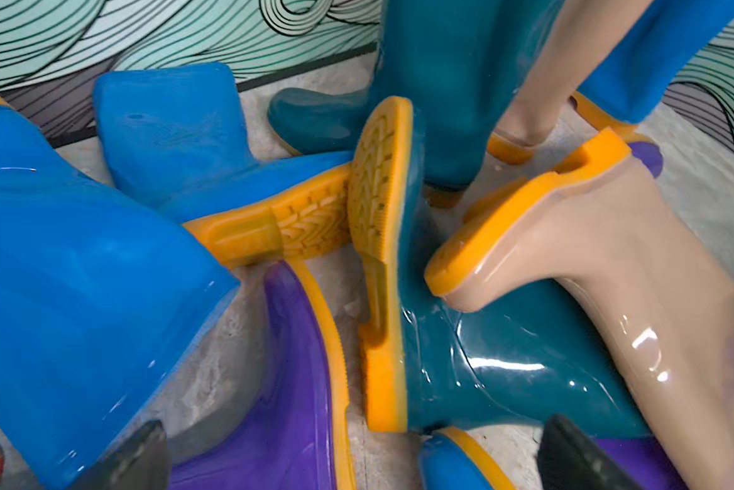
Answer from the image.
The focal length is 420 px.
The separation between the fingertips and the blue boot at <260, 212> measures 27 cm.
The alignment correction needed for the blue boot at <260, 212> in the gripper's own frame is 8 cm to the left and 9 cm down.
